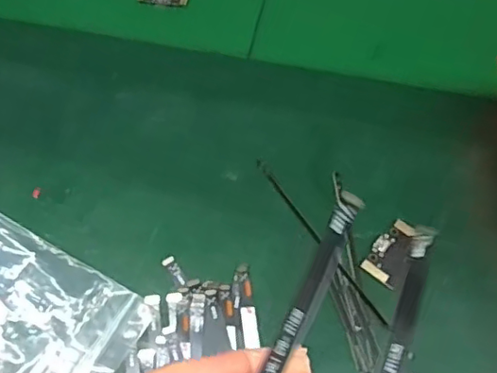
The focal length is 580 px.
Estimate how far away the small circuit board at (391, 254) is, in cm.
31.5
